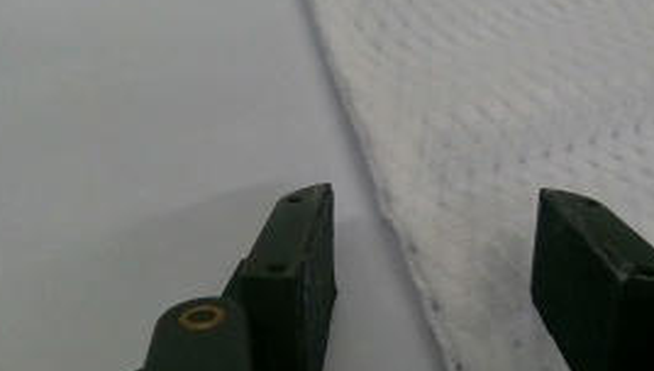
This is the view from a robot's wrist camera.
The point at (423,15) lies at roughly 0.170 meters from the camera.
The camera is separated from the point at (235,228) by 0.140 meters.
From the look of it, the point at (374,208) is 0.142 meters from the camera.
Of the pair the point at (616,240) and the point at (96,50), the one farther out is the point at (96,50).
